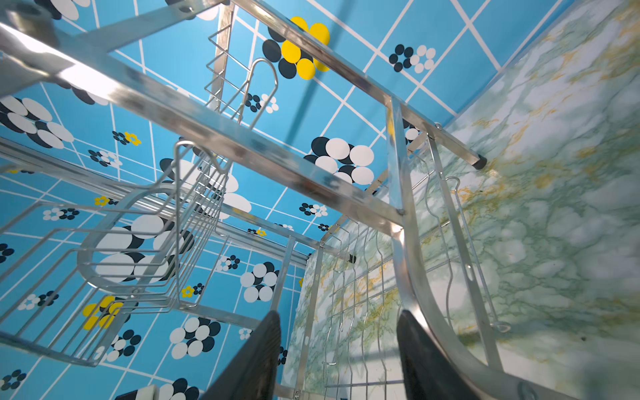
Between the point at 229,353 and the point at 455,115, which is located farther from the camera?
the point at 229,353

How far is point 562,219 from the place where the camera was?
0.625ft

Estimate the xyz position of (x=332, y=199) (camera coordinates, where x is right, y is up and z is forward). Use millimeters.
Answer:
(0, -2, 121)

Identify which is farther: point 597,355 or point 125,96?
point 597,355

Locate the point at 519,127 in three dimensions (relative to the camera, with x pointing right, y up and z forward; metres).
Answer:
(0.218, 0.075, 0.261)

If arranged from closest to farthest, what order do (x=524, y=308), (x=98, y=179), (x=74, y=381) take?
(x=524, y=308), (x=74, y=381), (x=98, y=179)

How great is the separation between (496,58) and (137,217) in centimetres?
97.3

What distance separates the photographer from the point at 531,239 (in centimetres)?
20.5

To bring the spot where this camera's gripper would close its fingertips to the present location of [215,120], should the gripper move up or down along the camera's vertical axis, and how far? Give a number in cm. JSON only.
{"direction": "up", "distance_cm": 8.3}

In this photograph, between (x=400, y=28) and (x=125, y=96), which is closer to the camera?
(x=125, y=96)

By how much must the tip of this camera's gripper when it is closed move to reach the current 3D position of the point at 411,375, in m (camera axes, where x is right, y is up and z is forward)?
(0.025, -0.004, -0.023)

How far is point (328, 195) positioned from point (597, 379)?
20.4 cm

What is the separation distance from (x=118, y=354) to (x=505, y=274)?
2.714ft

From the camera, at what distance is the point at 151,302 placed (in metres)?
0.291

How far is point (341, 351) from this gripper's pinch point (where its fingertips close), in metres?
0.370

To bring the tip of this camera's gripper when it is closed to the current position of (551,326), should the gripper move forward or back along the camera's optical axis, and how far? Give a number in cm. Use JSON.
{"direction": "forward", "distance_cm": 7.5}

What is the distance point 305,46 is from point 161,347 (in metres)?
0.761

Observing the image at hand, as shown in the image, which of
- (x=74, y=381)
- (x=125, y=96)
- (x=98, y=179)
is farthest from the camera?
(x=98, y=179)

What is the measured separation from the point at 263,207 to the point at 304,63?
1.380 feet

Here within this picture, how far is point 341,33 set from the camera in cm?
34.7

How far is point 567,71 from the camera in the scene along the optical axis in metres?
0.236

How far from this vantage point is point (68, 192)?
65.4 cm

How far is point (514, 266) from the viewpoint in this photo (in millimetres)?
209

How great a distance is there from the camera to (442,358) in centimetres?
6.8

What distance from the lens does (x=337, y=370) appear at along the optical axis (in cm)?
39.0

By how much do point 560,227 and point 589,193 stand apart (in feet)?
0.106

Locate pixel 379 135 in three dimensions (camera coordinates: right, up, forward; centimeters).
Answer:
(9.9, 11.8, 46.7)
